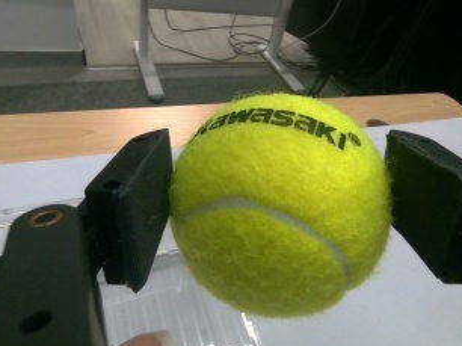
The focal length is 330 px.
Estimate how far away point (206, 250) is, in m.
0.073
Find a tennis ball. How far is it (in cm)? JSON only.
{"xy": [280, 188], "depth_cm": 6.6}
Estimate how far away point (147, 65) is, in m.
1.668
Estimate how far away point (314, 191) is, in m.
0.066
